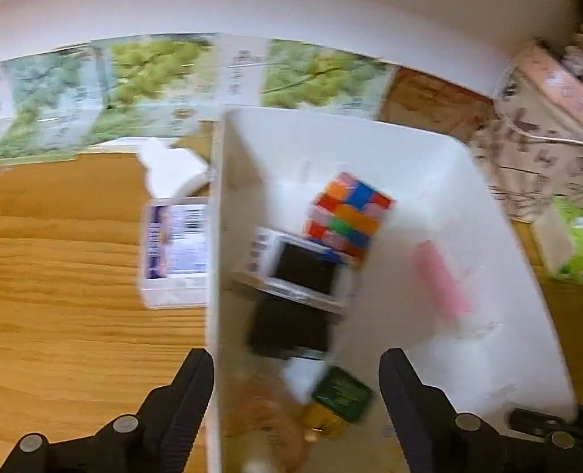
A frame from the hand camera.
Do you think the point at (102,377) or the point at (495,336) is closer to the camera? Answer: the point at (102,377)
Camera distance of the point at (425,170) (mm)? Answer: 347 millimetres
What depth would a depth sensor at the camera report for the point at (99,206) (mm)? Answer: 299 millimetres
